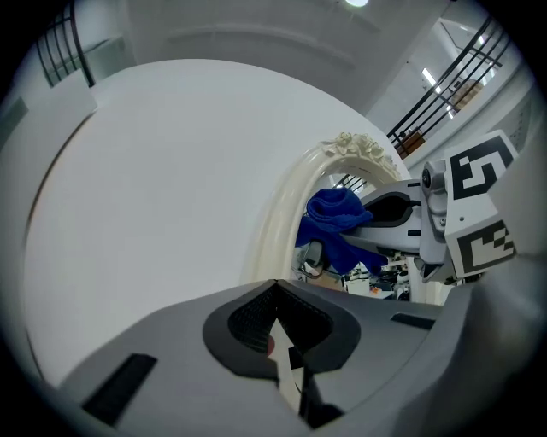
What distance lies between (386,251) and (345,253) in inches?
2.29

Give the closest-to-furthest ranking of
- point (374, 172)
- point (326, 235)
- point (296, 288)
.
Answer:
1. point (296, 288)
2. point (326, 235)
3. point (374, 172)

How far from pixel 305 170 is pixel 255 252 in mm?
136

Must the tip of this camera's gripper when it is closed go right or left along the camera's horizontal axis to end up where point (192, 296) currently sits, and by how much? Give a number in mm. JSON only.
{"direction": "left", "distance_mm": 93}

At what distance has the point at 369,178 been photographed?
1.008 feet

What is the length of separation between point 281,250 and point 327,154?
0.190 m

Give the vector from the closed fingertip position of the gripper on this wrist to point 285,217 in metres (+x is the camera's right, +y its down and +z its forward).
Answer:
(0.005, -0.054, 0.039)

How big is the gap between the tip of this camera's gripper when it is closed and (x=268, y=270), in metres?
0.020

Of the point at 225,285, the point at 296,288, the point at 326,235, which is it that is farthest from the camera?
the point at 326,235

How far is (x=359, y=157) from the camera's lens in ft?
0.814

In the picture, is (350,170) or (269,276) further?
(350,170)

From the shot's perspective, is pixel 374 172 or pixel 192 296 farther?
pixel 374 172

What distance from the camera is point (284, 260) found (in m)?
0.131

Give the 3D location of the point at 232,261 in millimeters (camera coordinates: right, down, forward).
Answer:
(-44, 46, 127)

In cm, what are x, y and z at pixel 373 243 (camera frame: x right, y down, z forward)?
(10.2, 2.7, 11.3)

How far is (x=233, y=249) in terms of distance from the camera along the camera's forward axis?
0.431 ft

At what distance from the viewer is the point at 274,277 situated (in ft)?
0.401

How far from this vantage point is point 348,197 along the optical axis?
0.424 ft

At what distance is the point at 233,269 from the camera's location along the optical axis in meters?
0.124

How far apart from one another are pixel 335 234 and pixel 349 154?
0.635ft

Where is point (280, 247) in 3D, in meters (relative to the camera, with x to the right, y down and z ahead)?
(0.007, 0.033, 0.135)

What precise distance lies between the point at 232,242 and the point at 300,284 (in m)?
0.081

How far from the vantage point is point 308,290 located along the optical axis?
8.5 cm

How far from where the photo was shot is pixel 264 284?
0.322ft

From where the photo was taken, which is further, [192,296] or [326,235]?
[326,235]

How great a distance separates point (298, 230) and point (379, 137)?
2.556 ft
